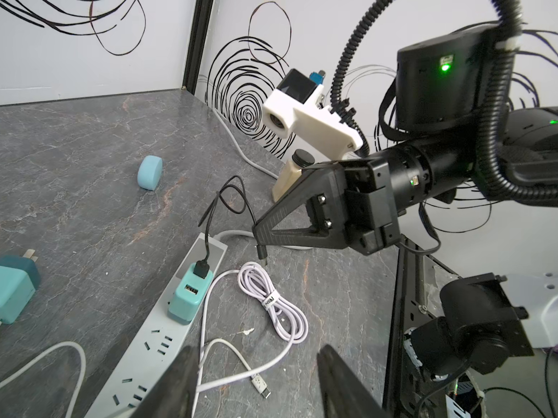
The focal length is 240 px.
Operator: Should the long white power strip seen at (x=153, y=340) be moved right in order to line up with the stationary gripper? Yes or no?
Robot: yes
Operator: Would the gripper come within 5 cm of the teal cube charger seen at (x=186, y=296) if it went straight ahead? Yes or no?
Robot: no
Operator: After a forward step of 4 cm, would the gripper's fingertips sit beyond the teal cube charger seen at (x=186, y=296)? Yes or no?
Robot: no
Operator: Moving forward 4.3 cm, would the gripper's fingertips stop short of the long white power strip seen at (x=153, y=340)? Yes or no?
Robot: yes
